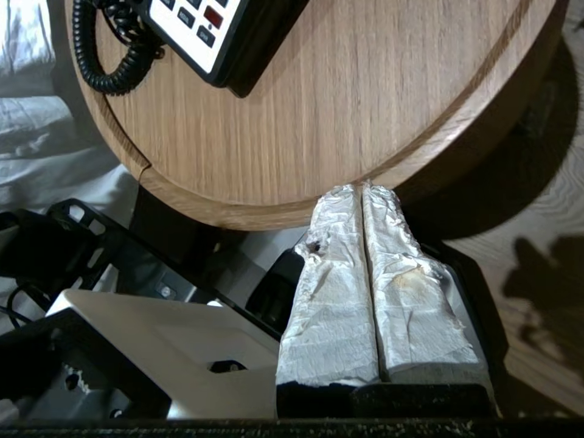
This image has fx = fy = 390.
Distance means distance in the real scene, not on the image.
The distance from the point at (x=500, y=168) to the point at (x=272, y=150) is 61.6 centimeters.
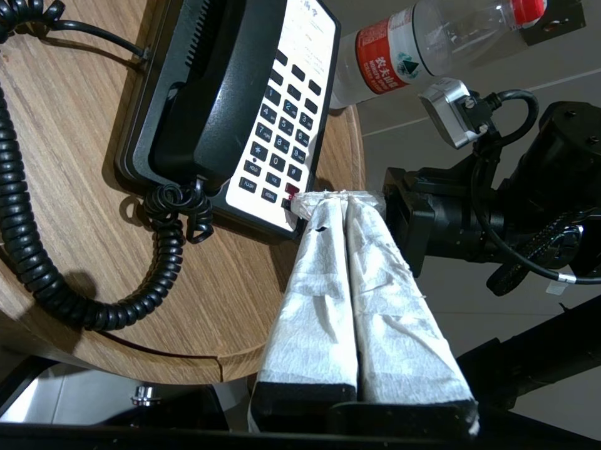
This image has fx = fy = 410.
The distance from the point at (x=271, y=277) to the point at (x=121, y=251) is 13.8 centimeters.
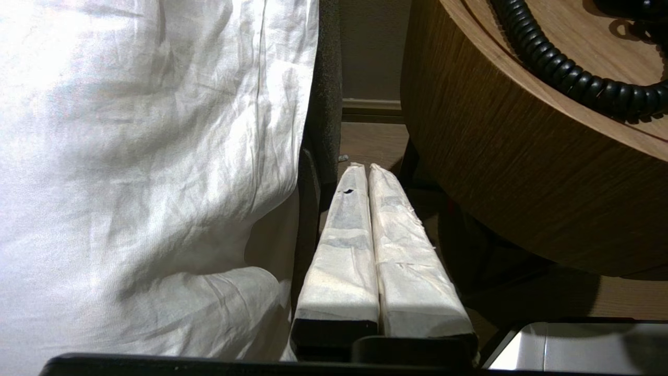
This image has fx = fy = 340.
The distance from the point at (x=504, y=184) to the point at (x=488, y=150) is 3.1 centimeters.
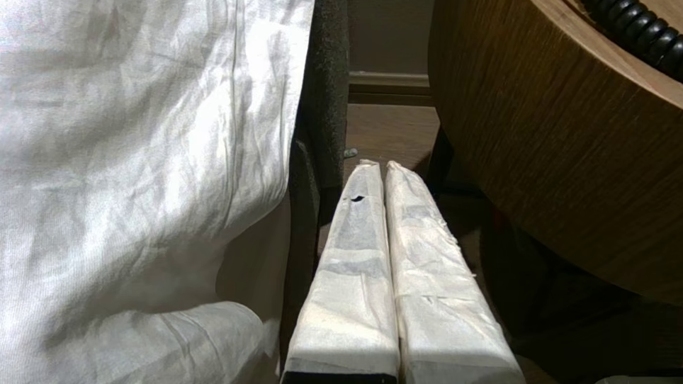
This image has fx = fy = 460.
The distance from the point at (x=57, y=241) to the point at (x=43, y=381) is 4.1 centimeters.
